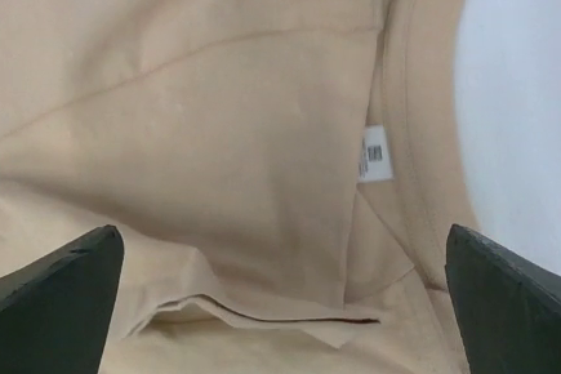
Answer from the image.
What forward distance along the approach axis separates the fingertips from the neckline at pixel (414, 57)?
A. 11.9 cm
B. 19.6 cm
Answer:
A. 11.9 cm
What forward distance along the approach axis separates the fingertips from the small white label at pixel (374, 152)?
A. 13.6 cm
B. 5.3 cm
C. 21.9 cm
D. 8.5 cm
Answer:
D. 8.5 cm
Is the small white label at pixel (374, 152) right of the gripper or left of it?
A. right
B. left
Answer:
A. right
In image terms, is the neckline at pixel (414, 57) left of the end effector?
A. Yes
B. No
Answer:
B. No
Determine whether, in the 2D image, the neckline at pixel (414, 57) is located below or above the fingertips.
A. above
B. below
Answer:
A. above
